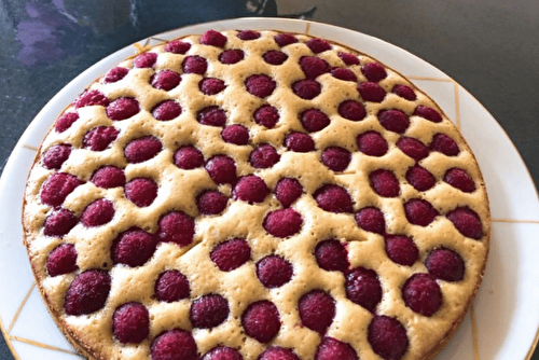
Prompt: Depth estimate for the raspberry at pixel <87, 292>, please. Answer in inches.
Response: 12.2 inches

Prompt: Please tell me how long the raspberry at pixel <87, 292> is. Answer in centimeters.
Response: 2.2 centimeters

